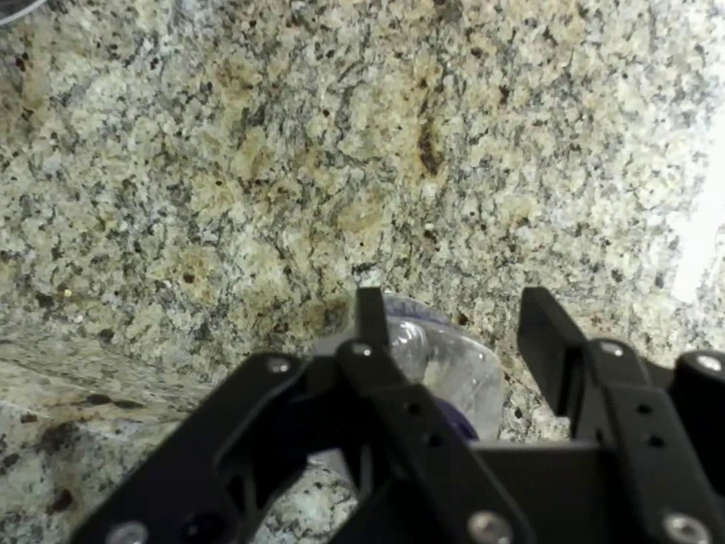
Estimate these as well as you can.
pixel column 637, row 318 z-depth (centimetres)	32.8
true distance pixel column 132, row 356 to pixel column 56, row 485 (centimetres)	11.9
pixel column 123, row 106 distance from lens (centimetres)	31.5
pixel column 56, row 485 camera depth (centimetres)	20.6
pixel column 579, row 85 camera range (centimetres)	32.3
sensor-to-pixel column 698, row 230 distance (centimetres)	32.8
